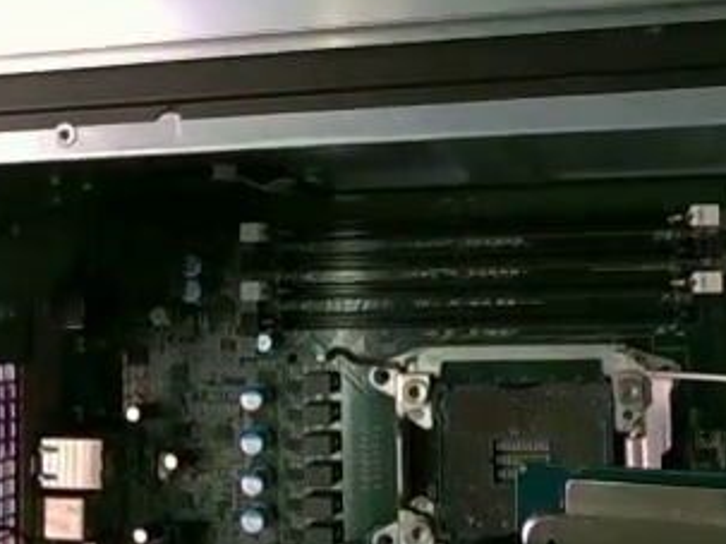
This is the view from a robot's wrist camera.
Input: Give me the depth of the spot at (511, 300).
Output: 32.7 centimetres.
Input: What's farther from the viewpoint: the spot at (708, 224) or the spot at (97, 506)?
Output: The spot at (97, 506).
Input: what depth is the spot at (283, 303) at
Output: 34.3 centimetres.
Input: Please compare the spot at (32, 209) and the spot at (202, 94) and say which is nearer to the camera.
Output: The spot at (202, 94).
